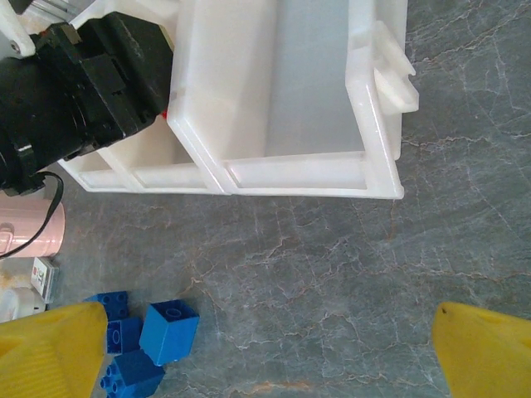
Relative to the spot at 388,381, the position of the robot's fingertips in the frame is higher.
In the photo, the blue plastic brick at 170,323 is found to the left of the gripper.
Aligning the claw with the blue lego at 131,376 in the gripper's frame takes 0.121 meters to the left and 0.195 meters down.
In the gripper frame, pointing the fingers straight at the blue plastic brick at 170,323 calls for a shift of 0.079 meters to the left and 0.132 meters down.
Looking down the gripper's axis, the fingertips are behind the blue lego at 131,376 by 0.116 meters.
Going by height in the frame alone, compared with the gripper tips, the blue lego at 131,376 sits lower.
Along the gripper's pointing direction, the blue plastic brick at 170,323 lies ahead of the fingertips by 0.119 meters.
